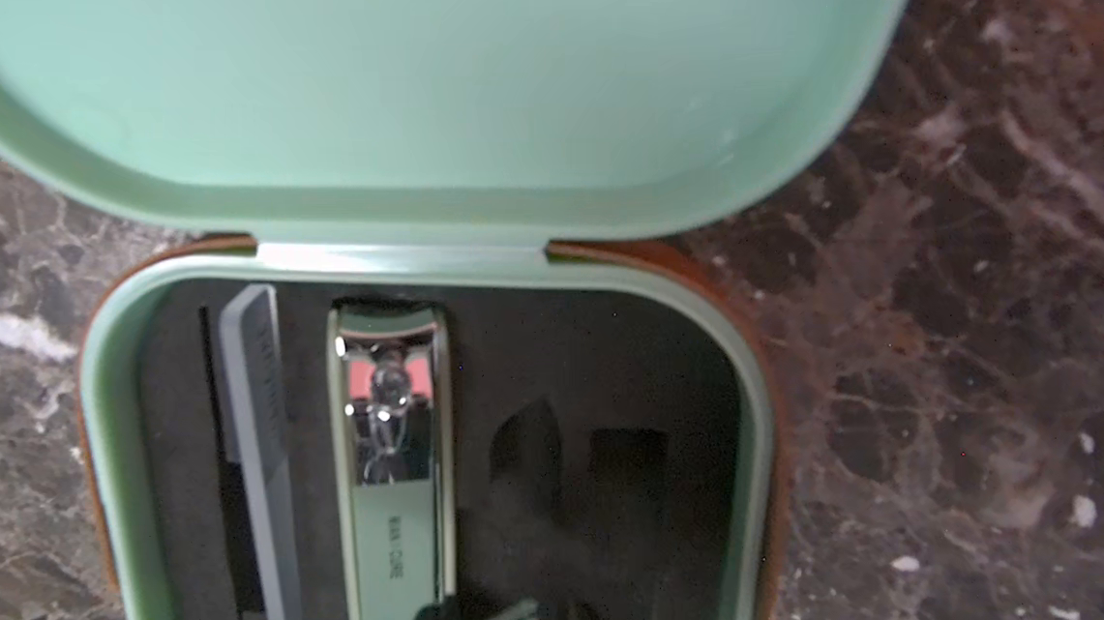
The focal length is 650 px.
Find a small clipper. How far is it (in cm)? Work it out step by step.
Location: (390, 353)
Endpoints: (342, 519), (452, 516)
Span in pixels = √((452 − 342)² + (519 − 516)²) = 110 px
Physical span ≈ 1.8 cm
Depth = focal length × physical span ÷ span in pixels = 650 × 1.8 ÷ 110 = 10.6 cm
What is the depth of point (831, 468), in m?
0.11
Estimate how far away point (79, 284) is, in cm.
12.1
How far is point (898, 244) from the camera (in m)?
0.10
